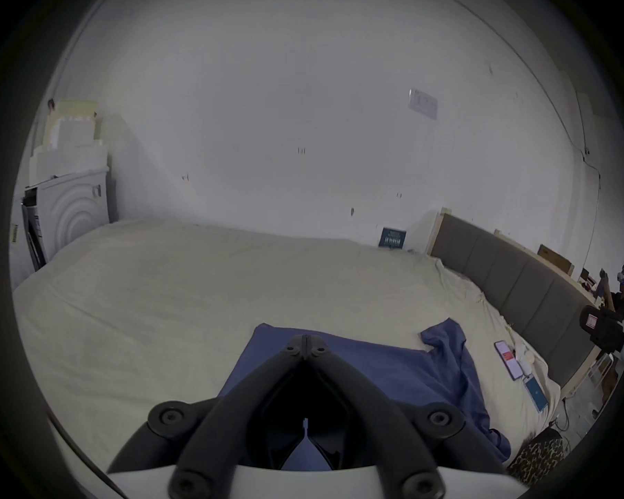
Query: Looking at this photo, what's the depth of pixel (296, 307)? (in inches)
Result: Close to 19.8 in.
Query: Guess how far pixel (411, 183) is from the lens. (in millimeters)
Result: That's 1045 mm.
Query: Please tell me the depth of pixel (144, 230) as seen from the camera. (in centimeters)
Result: About 73.5 cm from the camera.
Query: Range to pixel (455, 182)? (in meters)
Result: Around 1.054 m.
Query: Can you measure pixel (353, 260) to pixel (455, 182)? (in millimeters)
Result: Estimated: 965 mm.
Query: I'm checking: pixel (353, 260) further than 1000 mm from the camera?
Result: nope
